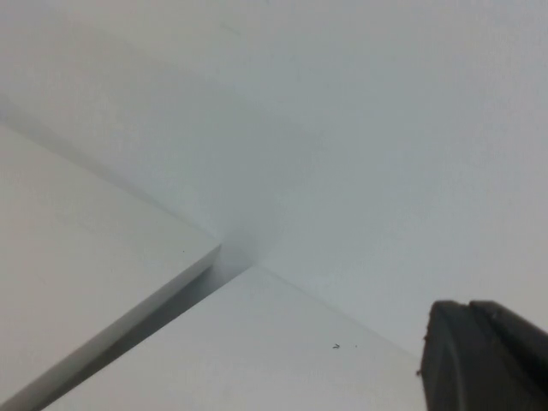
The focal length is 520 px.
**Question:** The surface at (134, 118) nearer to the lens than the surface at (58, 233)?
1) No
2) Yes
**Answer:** 1)

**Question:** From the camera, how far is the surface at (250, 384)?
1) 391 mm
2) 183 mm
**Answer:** 1)

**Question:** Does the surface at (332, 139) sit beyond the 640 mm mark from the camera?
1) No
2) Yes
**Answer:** 1)

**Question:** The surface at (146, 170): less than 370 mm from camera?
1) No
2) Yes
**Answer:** 1)

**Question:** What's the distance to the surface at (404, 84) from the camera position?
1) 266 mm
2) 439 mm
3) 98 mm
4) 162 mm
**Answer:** 2)

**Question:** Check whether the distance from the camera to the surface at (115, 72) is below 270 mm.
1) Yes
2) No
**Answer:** 2)

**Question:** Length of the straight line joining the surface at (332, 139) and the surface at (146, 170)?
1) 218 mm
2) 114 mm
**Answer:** 1)

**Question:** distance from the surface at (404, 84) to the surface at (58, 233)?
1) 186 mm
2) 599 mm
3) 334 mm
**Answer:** 3)

